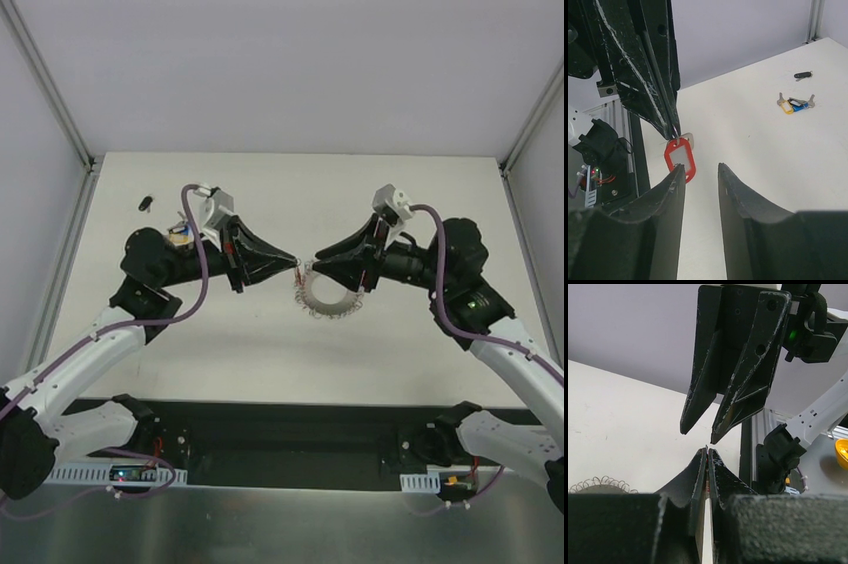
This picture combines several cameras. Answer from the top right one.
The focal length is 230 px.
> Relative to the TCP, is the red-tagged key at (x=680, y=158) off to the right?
no
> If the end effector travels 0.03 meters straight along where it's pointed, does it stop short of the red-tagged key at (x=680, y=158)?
no
